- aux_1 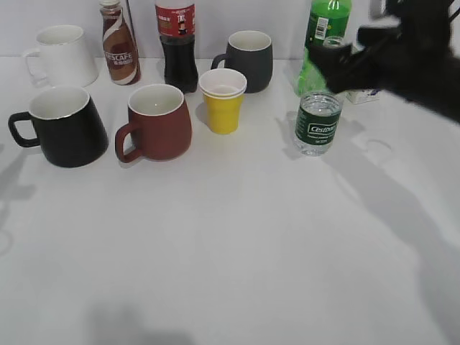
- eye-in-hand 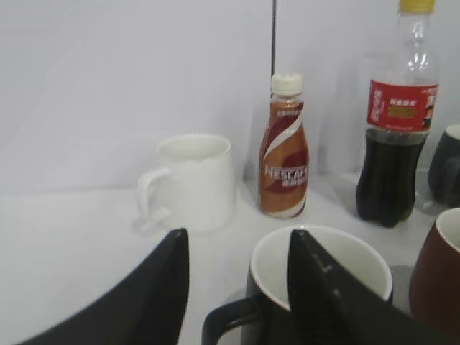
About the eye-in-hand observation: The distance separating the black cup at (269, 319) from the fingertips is 3.7in.
